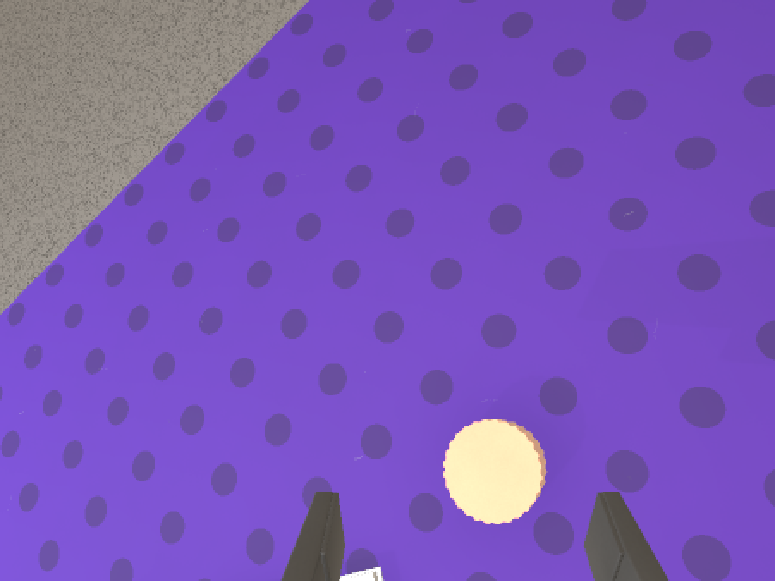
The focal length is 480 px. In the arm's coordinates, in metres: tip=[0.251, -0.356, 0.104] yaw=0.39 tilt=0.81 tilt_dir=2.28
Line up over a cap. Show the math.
Cap: at (494, 470)
Spot straight below the gripper: (505, 488)
Offset right in the image: about -0.004 m
Offset up in the image: about 0.006 m
Image right, in the arm's axes = (cos(yaw), sin(yaw)) = (cos(0.39), sin(0.39)) = (0.925, 0.380)
Image up, in the arm's axes = (-sin(yaw), cos(yaw)) = (-0.380, 0.925)
Move = offset right * image right + offset up * image up = -0.004 * (0.925, 0.380) + 0.006 * (-0.380, 0.925) = (-0.006, 0.004) m
Target = tip + move = (0.251, -0.356) + (-0.006, 0.004) = (0.245, -0.352) m
Length of the move = sqrt((-0.006)^2 + 0.004^2) = 0.007 m
Lined up to begin with (within 0.02 m)? 0.007 < 0.02, so yes
